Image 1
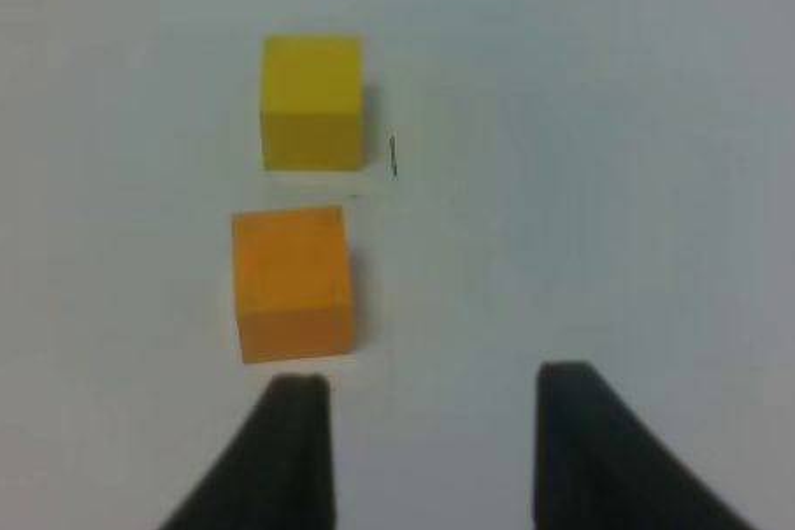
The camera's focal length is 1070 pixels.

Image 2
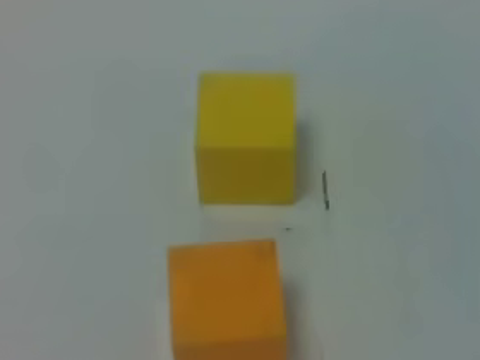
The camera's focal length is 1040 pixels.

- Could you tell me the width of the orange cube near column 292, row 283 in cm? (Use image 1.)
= 4.0
